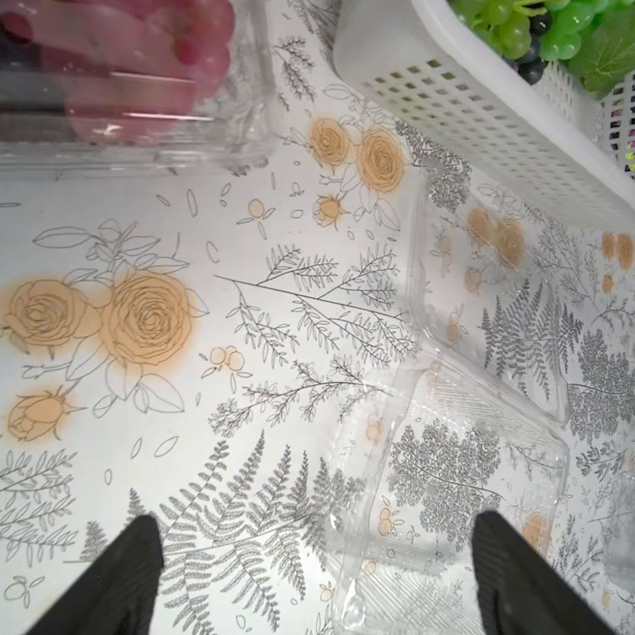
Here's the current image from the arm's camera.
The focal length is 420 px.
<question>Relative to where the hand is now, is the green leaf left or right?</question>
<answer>right</answer>
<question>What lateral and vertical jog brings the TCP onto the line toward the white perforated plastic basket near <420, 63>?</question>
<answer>right by 0.051 meters, up by 0.087 meters</answer>
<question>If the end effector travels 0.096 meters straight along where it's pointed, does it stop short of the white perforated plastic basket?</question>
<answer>yes</answer>
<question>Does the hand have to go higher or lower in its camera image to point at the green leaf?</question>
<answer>up</answer>
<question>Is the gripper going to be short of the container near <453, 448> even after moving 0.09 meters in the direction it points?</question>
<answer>yes</answer>
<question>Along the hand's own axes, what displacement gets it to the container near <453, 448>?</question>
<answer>right by 0.104 meters, down by 0.149 meters, forward by 0.166 meters</answer>
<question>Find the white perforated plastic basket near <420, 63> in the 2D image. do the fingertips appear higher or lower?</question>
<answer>lower</answer>
